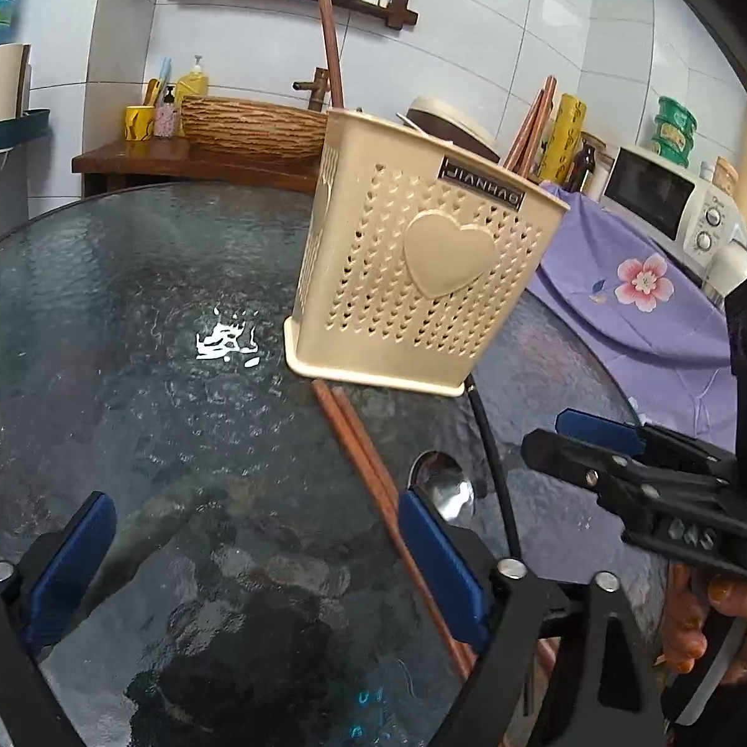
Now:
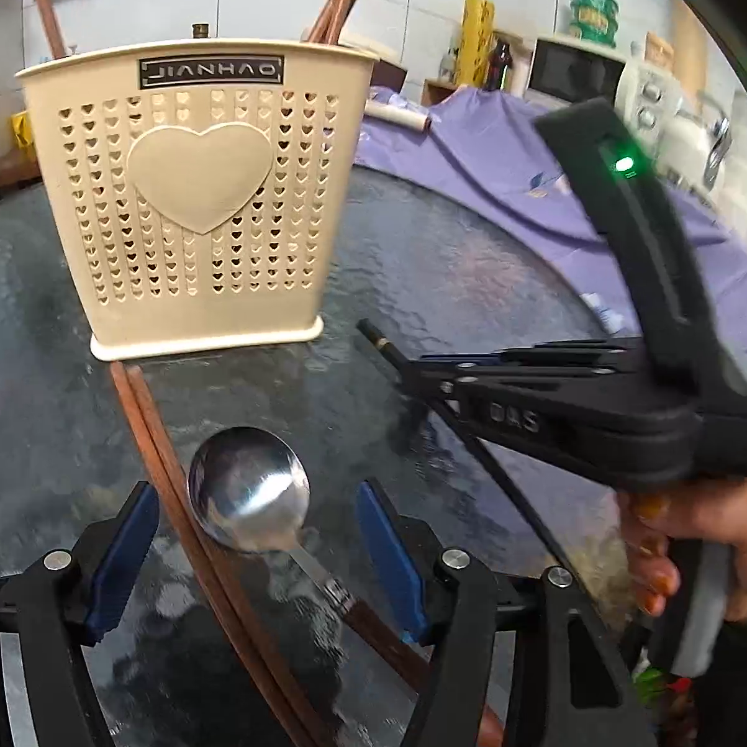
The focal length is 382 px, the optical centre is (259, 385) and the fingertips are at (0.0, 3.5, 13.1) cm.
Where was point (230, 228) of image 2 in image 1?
[446, 300]
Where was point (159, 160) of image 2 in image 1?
[428, 235]
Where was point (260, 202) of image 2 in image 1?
[472, 288]
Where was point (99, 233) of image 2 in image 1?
[358, 271]
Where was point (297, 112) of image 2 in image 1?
[517, 233]
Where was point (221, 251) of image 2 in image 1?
[432, 315]
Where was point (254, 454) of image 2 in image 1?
[446, 478]
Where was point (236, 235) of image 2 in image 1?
[447, 305]
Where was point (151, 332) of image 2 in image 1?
[350, 361]
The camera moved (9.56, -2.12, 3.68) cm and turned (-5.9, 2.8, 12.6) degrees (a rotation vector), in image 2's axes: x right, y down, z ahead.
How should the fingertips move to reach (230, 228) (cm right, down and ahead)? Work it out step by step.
Match in image 1: (446, 300)
Lens distortion: too large to triangulate
Depth by eye ≈ 15.7 cm
Right of the camera ≈ -1.3 cm
Down from the camera ≈ -6.9 cm
Offset = (right, down, depth) - fingertips = (-1.3, -6.9, 15.7) - (0.0, 3.5, 13.1) = (-1.3, -10.4, 2.6) cm
Between the fingers? no
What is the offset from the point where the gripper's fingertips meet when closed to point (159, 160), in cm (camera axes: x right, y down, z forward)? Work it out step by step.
Match in image 1: (428, 235)
Lens distortion: too large to triangulate
Depth by eye ≈ 12.6 cm
Right of the camera ≈ -3.9 cm
Down from the camera ≈ -8.8 cm
Offset = (right, down, depth) - fingertips = (-3.9, -8.8, 12.6) - (0.0, 3.5, 13.1) = (-3.9, -12.3, -0.5) cm
Between the fingers? no
